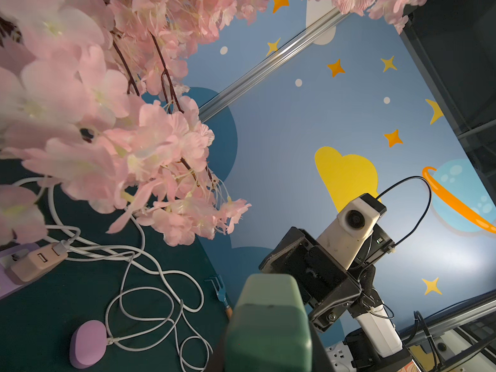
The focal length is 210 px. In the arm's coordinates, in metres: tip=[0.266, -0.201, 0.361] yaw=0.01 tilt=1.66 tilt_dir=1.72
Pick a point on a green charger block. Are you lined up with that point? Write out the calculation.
Green charger block: pixel (277, 336)
Going straight down, the gripper lands: below the image
Gap right in the image: about -0.013 m
Gap up in the image: about -0.021 m, after correcting for the viewing angle (in raw pixels, the point is above the landing spot)
Image right, in the arm's axes = (cos(yaw), sin(yaw)) = (cos(0.01), sin(0.01)) = (1.000, 0.010)
Image up, in the arm's axes = (-sin(yaw), cos(yaw)) = (-0.010, 1.000)
Move = gap right * image right + gap up * image up = -0.013 * (1.000, 0.010) + (-0.021) * (-0.010, 1.000) = (-0.013, -0.021) m
Goal = tip + move = (0.266, -0.201) + (-0.013, -0.021) = (0.253, -0.222) m
Distance to move = sqrt((-0.013)^2 + (-0.021)^2) = 0.025 m
Lined up (within 0.02 m)? 0.025 >= 0.02, so no
